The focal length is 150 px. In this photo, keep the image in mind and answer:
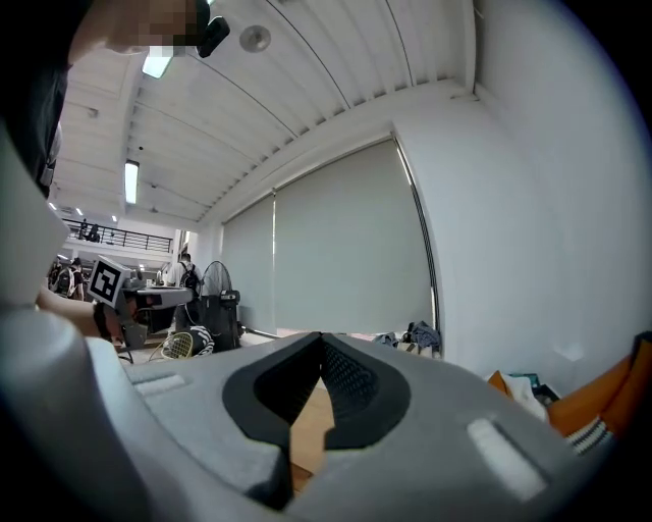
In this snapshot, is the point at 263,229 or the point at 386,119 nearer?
the point at 386,119

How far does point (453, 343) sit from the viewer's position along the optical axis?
0.781 metres

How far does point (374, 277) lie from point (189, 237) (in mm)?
5253

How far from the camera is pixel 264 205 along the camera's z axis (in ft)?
7.202

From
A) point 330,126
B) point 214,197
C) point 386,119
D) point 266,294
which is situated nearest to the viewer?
point 386,119

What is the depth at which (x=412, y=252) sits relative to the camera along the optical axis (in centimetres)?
118.9

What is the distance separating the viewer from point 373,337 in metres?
1.264

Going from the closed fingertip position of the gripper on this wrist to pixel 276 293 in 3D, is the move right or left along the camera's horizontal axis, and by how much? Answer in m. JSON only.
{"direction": "left", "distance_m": 0.610}

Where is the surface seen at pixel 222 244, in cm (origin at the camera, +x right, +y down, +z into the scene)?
(-208.6, -26.1, 280.4)

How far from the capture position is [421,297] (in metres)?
1.119

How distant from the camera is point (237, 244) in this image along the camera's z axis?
247.4 centimetres

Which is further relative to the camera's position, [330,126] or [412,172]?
[330,126]

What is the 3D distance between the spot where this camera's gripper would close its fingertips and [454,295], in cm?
115.0

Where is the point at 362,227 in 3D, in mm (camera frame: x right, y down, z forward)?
(351, -275, 1421)

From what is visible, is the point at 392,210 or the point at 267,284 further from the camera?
the point at 267,284

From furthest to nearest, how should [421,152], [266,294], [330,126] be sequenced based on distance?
[266,294] > [330,126] > [421,152]

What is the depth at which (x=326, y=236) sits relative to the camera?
1605mm

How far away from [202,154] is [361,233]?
2.309 m

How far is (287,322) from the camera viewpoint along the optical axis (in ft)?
5.783

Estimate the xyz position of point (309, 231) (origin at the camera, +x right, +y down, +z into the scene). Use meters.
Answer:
(-0.179, -0.283, 1.722)

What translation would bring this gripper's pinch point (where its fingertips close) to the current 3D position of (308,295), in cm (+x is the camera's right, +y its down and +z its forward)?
(-17.7, 36.5, 154.5)

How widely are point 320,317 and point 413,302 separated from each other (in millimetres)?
913

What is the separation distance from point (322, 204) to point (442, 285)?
1.381 m

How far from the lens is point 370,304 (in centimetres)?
132.0

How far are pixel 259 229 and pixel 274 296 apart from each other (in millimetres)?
1012

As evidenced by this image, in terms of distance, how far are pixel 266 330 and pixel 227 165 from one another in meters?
2.444

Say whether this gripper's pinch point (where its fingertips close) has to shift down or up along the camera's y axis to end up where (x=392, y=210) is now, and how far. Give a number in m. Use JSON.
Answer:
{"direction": "up", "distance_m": 0.471}
